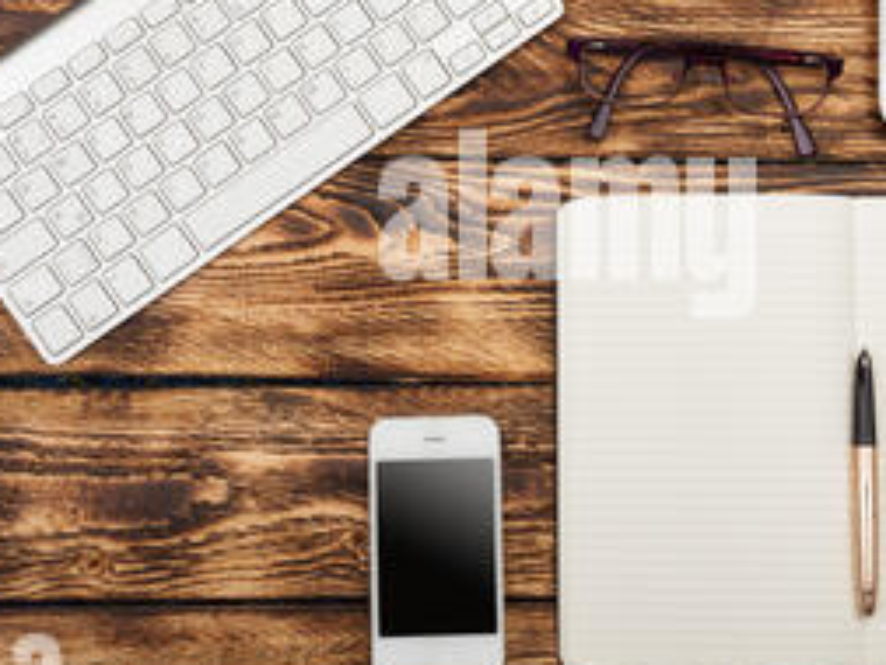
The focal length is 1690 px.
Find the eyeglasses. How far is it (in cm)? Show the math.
Pixel: (733, 64)
Edge pixels: (579, 68), (828, 89)
Span in pixels = sqrt((828 - 579)**2 + (89 - 68)**2) = 250 px
True span ~ 11.5 cm
Depth = focal length * true span / span in pixels = 1690 * 11.5 / 250 = 77.7 cm
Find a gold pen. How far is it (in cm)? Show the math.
Pixel: (863, 488)
Edge pixels: (863, 351), (866, 614)
Span in pixels = sqrt((866 - 863)**2 + (614 - 351)**2) = 263 px
True span ~ 11.6 cm
Depth = focal length * true span / span in pixels = 1690 * 11.6 / 263 = 74.5 cm
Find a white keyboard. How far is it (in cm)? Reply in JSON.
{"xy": [229, 75], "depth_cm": 77.5}
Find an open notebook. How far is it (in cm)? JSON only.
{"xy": [775, 435], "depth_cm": 75.5}
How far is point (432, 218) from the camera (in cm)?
77.5
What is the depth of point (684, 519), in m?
0.755
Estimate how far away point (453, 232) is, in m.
0.774
